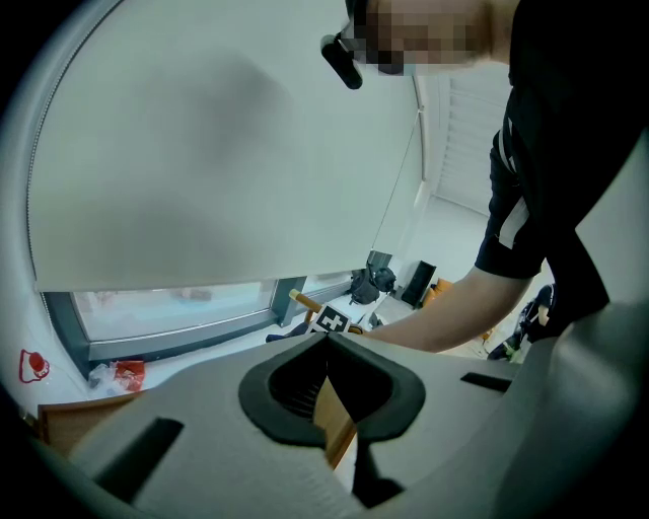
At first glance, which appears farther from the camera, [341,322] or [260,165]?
[260,165]

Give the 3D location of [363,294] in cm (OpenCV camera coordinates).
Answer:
(38.6, 38.4, 148.7)

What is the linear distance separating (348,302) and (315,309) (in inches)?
42.00

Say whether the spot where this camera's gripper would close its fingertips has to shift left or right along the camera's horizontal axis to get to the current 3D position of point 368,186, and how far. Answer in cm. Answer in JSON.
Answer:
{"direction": "right", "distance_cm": 23.9}

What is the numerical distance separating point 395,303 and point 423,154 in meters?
2.510

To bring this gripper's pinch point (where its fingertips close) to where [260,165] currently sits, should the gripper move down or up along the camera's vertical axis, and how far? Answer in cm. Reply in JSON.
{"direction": "up", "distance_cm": 28.3}

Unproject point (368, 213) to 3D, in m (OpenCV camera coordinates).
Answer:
(0.280, -0.277, 0.947)

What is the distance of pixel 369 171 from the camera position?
0.756m

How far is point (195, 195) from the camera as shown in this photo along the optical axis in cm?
25.3

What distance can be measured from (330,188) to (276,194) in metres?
0.246

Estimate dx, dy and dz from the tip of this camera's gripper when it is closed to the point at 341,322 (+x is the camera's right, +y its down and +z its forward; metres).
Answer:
(0.024, 0.077, 0.176)

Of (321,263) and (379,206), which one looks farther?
(379,206)

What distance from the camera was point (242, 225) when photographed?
372 mm

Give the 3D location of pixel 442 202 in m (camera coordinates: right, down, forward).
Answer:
(2.590, -1.195, 2.792)

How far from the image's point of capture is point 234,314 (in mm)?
679

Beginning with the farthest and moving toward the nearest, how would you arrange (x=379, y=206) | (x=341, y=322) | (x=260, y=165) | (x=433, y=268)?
(x=433, y=268), (x=379, y=206), (x=260, y=165), (x=341, y=322)

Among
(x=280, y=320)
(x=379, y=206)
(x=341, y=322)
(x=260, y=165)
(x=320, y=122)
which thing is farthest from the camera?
(x=379, y=206)

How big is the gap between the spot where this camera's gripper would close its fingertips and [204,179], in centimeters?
37.0

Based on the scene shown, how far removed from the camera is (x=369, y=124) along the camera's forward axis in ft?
1.907

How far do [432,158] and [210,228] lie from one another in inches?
105.01

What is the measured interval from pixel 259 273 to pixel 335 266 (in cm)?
48.7

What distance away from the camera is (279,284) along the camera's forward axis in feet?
2.686

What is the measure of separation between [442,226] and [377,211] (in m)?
2.791

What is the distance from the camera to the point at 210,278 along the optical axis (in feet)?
1.141

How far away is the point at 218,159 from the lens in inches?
10.18

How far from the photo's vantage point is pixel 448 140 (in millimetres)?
1327

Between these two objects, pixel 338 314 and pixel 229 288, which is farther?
pixel 229 288
